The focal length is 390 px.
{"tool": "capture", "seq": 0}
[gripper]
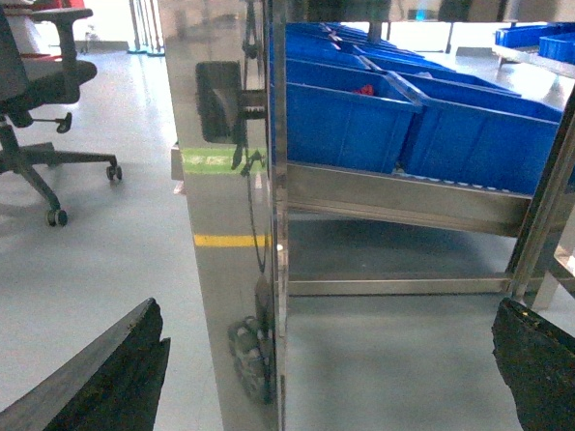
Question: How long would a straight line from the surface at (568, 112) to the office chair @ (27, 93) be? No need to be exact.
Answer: Roughly 1.36 m

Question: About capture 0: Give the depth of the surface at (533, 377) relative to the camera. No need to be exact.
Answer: Roughly 0.08 m

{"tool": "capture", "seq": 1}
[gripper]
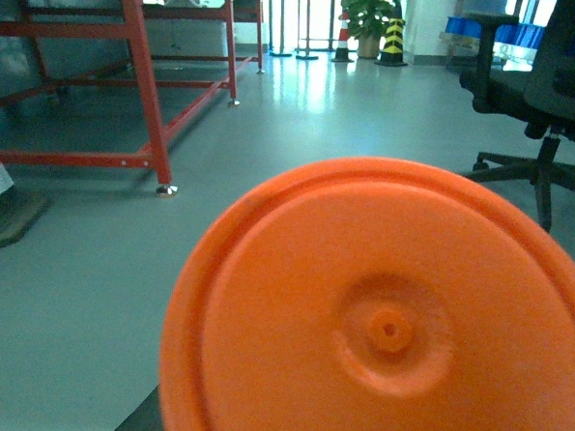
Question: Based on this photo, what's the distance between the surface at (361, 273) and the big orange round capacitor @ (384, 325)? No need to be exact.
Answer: Roughly 0.01 m

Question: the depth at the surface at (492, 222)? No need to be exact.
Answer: Roughly 0.08 m

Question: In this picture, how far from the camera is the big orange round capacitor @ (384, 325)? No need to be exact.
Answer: Roughly 0.08 m

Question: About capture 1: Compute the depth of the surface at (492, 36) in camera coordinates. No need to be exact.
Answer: Roughly 1.21 m

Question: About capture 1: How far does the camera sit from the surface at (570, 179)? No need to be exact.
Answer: Roughly 1.30 m

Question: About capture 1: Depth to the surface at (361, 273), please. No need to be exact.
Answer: Roughly 0.08 m

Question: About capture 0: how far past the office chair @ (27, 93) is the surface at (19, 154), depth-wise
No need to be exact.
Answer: Roughly 0.22 m

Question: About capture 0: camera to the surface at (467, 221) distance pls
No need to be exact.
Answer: Roughly 0.89 m

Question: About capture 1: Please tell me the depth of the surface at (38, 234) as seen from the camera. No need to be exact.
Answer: Roughly 1.22 m

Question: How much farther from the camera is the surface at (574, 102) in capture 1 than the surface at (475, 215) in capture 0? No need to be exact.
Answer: 0.15 m

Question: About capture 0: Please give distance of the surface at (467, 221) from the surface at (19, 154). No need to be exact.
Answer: Roughly 1.45 m

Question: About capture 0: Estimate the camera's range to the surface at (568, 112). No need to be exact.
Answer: Roughly 0.72 m

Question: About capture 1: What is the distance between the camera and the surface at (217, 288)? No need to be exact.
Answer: Roughly 0.08 m

